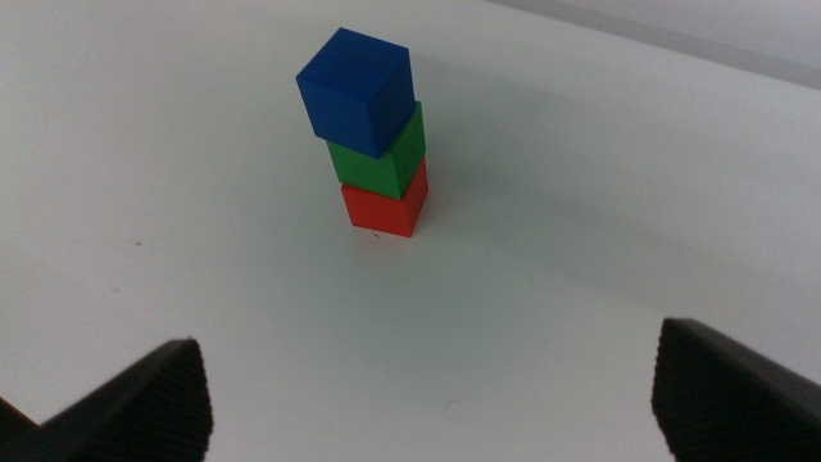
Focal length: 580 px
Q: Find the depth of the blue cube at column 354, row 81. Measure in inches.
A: About 13.4in.
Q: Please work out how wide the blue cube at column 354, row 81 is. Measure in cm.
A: About 7.6cm.
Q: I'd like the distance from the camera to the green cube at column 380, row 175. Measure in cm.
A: About 40.0cm.
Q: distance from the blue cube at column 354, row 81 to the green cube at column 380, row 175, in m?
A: About 0.078m.
